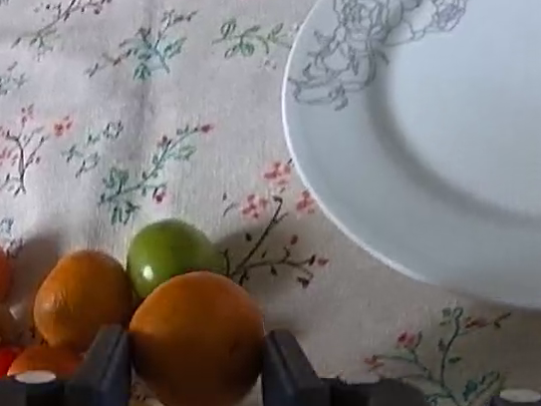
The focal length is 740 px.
What should the robot do to move the green fruit located at column 164, row 249 to where the orange located at column 198, row 330 is? Give the distances along the camera's left/right, up/down and forward/back. No need to be exact.
Answer:
Right by 10 millimetres; down by 6 millimetres; back by 93 millimetres.
In the robot's view, is the orange located at column 198, row 330 narrower than 10 millimetres? Answer yes or no.
Answer:
No.
